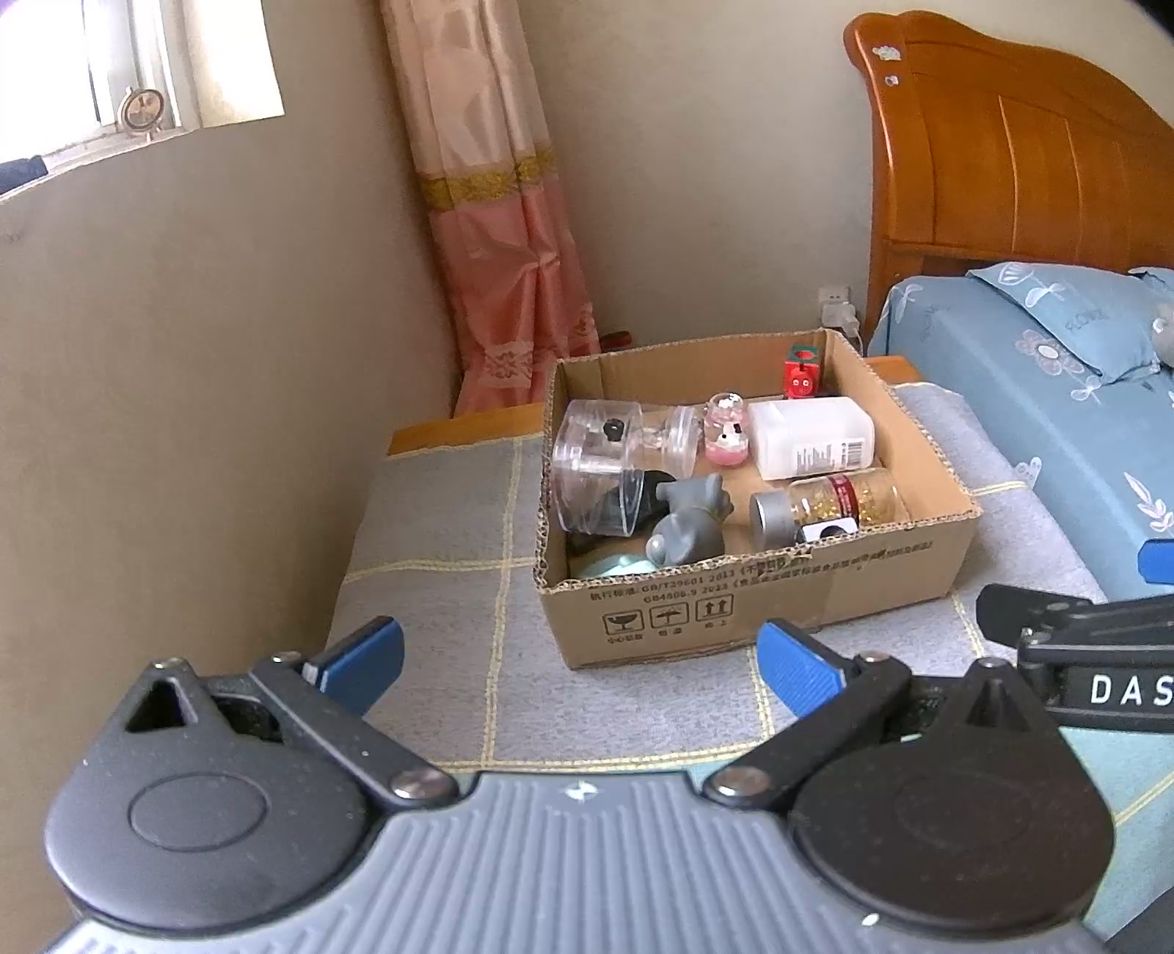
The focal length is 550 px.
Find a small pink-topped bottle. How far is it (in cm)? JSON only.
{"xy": [727, 442], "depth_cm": 39.2}
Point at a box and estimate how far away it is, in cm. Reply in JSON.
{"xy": [715, 604], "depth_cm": 27.4}
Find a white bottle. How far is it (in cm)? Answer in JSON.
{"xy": [813, 435], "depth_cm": 35.1}
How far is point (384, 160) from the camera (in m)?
0.67
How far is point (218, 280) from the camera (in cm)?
33.4
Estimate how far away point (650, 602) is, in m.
0.27
